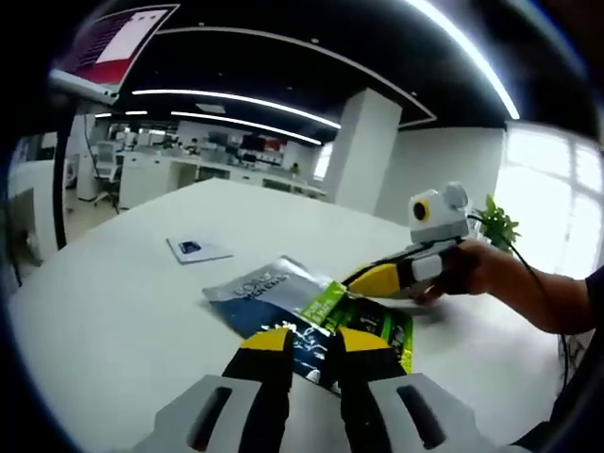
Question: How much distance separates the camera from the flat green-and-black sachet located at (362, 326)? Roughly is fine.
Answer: ~0.15 metres

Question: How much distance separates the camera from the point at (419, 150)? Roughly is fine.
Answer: ~3.05 metres

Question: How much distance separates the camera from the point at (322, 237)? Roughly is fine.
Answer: ~0.38 metres

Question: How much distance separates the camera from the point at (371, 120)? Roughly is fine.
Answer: ~2.53 metres

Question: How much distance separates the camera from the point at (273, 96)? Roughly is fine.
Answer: ~3.57 metres

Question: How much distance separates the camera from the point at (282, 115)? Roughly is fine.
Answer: ~4.46 metres

